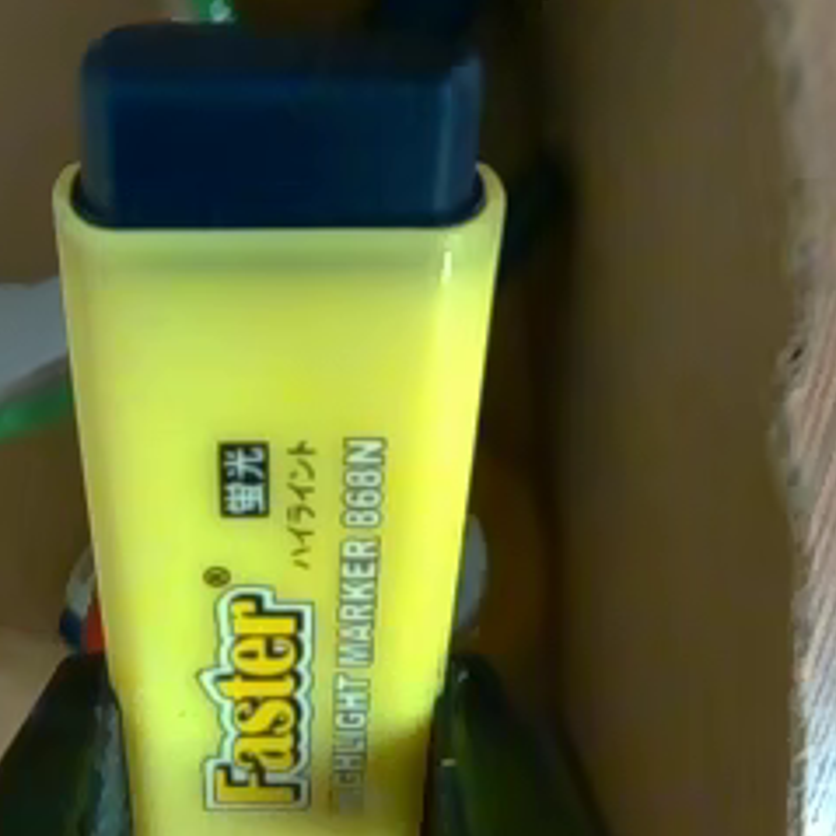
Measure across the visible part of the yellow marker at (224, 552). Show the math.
Physical span ~ 2.4 cm
Edge pixels: (96, 552), (459, 552)
Apparent span = 459 - 96 = 363 px
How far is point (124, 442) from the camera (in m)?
0.069
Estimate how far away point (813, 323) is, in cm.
19.8
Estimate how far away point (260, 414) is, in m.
0.068
